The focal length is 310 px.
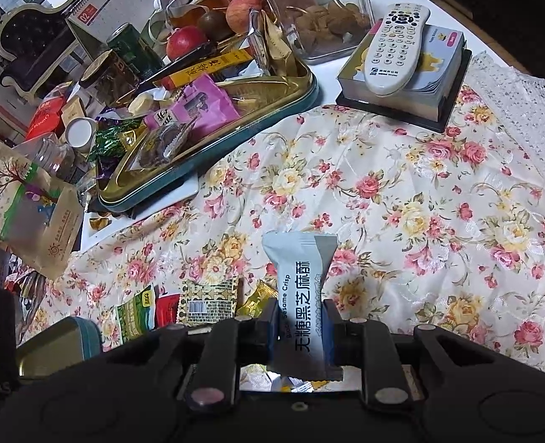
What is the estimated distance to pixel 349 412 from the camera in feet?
0.17

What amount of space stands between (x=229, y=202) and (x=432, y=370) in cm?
27.8

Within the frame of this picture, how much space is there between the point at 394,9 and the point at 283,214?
27.5 cm

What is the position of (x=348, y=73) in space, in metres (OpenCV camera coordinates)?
(0.077, -0.156, 0.294)

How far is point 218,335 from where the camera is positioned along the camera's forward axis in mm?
85

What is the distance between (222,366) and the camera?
0.222ft

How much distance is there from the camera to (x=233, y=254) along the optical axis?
30.3 cm

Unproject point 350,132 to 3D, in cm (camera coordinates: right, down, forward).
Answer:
(7.8, -9.2, 30.3)

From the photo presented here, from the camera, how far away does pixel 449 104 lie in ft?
0.88

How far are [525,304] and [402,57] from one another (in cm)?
23.9

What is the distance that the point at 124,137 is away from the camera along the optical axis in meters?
0.35

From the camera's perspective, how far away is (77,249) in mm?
411

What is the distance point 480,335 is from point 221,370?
0.21 meters

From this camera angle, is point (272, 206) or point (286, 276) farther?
point (272, 206)

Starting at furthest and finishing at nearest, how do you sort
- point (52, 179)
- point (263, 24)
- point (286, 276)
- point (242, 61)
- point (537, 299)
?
1. point (52, 179)
2. point (242, 61)
3. point (263, 24)
4. point (537, 299)
5. point (286, 276)

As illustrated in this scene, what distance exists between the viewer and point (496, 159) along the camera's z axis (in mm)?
227

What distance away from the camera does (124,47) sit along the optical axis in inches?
16.88

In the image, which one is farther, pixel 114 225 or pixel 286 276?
pixel 114 225

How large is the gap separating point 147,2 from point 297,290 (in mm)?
755

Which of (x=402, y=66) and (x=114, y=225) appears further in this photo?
(x=114, y=225)

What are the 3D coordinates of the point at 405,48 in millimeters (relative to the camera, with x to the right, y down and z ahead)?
(122, -166, 245)

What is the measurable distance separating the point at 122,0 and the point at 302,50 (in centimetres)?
46.7

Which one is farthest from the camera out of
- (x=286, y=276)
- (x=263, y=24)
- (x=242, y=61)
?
(x=242, y=61)
